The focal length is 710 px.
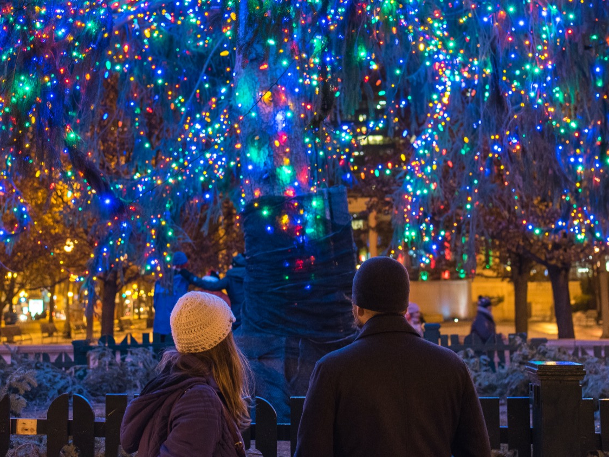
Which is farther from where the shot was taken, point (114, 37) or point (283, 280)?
point (114, 37)

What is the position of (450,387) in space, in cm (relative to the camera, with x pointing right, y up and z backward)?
(54, -59, -266)

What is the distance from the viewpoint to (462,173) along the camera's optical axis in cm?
1099

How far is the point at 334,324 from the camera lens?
22.6 ft

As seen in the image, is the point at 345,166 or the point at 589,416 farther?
the point at 345,166

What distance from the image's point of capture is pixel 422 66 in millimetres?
9450

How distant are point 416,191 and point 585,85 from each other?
266 cm

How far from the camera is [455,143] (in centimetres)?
1027

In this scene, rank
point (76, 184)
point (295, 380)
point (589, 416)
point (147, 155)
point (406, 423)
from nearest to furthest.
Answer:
point (406, 423) → point (589, 416) → point (295, 380) → point (76, 184) → point (147, 155)

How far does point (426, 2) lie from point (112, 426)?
5.96 metres

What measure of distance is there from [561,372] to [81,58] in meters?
4.59

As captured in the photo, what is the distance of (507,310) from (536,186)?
29.8m

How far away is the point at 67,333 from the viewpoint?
3141cm

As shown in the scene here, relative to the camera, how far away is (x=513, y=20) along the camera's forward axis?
23.1 ft

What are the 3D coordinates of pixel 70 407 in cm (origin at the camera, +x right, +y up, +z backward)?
(-248, -190, -756)

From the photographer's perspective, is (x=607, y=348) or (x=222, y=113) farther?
(x=607, y=348)

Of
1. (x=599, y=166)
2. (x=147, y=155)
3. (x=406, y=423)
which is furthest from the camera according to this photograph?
(x=147, y=155)

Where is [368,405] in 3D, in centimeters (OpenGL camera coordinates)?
(23, -64, -260)

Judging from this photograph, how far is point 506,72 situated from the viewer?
26.2 feet

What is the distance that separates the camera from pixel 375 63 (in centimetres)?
822

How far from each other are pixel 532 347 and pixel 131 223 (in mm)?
5818

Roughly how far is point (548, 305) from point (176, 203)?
3518 cm

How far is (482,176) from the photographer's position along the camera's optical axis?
33.5ft
